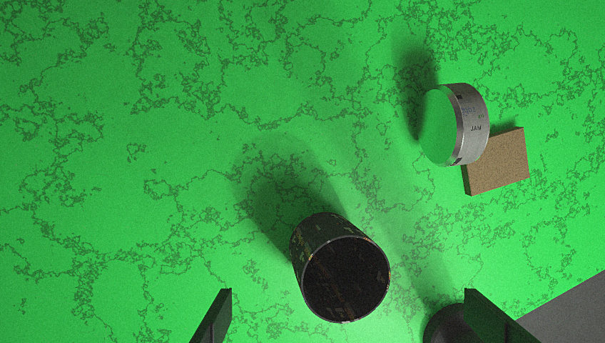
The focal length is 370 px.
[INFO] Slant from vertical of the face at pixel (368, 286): 1 degree
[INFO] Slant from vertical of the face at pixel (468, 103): 58 degrees
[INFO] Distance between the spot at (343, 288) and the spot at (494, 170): 22.6 cm
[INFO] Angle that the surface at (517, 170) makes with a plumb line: 90 degrees
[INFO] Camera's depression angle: 76 degrees
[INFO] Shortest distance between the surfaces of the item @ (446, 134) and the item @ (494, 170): 1.7 cm
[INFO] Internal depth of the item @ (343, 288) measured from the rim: 8.5 cm
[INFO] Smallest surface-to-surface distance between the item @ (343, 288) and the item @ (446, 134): 10.6 cm
